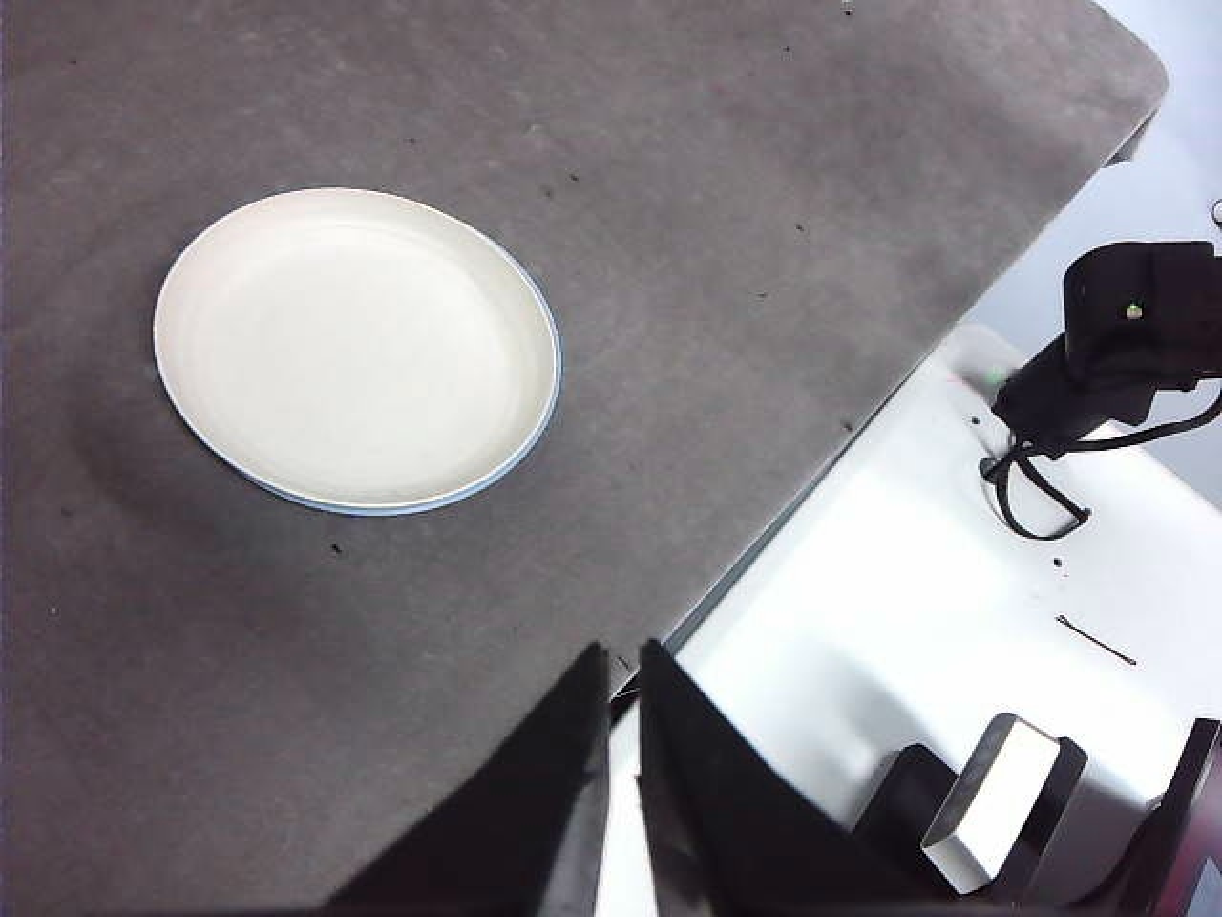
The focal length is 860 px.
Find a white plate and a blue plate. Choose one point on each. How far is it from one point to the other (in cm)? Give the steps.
White plate: at (354, 344), depth: about 48.9 cm
Blue plate: at (545, 409), depth: about 49.0 cm
Gap in the image plane: about 11.3 cm
Depth gap = 49.0 - 48.9 = 0.1 cm
Distance = sqrt(gap in the image plane^2 + depth gap^2) = sqrt(11.3^2 + 0.1^2) = 11.3 cm
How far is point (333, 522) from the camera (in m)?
0.443
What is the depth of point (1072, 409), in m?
0.537
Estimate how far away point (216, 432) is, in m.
0.442
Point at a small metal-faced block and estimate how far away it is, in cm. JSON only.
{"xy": [995, 803], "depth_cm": 37.8}
